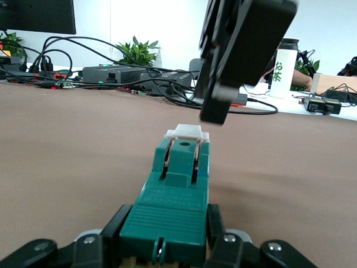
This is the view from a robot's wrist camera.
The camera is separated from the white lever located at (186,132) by 223 mm.
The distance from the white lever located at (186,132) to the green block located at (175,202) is 86 mm.
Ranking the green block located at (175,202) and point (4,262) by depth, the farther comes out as the green block located at (175,202).
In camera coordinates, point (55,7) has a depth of 786 mm.
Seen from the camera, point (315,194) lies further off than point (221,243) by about 121 mm.
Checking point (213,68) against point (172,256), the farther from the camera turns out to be point (213,68).
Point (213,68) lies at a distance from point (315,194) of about 155 mm.
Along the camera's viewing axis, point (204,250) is 118 mm out.
